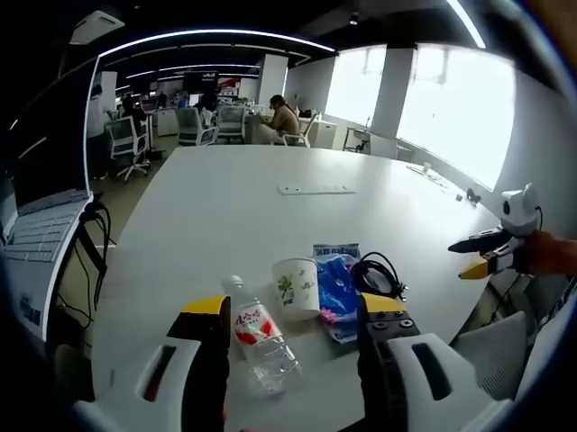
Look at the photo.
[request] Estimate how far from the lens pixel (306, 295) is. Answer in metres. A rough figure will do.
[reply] 0.23 m or so.
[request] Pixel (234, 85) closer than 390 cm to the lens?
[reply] no
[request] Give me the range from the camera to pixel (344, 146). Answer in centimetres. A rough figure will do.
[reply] Maybe 323 cm.
